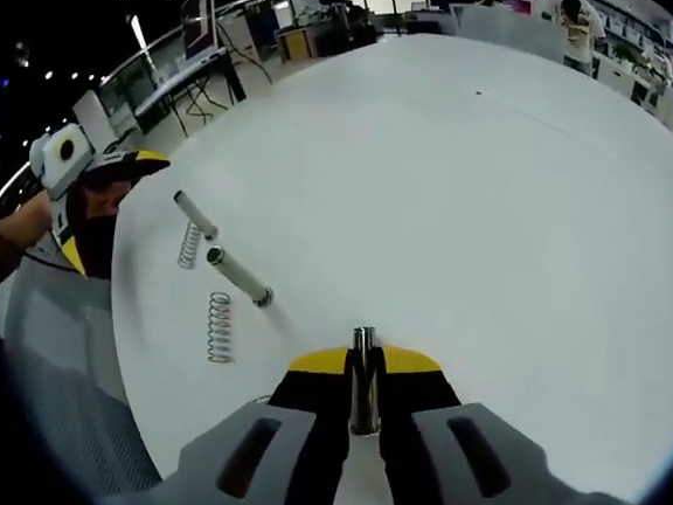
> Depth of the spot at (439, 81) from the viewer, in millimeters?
321 mm
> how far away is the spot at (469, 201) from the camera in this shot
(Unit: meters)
0.170 m
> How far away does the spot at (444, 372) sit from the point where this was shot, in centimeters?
11.3 cm
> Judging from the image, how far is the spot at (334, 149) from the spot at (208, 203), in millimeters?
161 mm
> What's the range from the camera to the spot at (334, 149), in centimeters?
25.5 cm
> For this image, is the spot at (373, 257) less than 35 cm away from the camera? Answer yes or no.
yes
